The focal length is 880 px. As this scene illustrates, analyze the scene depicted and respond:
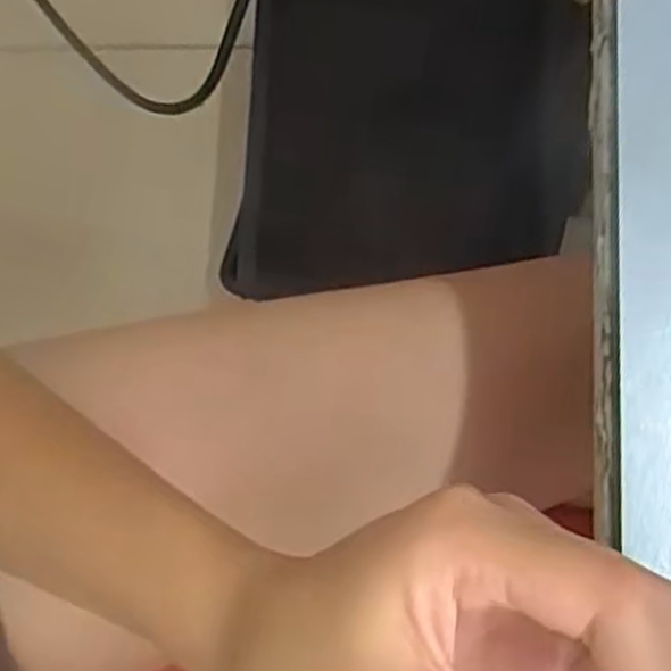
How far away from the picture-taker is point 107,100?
115.5 centimetres

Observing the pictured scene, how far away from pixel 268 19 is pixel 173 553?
0.815 metres

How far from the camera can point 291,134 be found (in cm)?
103.4

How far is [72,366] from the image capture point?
0.375 m

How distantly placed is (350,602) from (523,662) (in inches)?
1.86

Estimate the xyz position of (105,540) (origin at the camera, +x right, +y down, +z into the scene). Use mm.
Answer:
(-65, 59, 260)

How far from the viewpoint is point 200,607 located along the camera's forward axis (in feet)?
0.751

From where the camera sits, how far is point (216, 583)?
22.9 centimetres

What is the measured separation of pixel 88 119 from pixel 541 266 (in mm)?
926

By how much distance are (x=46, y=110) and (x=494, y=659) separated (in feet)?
3.607

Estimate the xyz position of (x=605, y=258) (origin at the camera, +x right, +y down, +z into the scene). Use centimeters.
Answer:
(7.9, -2.2, 25.2)

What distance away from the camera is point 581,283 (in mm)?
337

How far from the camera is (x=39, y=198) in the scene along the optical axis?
119.2 centimetres

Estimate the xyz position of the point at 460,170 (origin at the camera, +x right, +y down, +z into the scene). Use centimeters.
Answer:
(14.8, -19.3, 104.3)

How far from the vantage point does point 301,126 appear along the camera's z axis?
3.370 feet

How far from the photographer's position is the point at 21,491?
28.3 cm
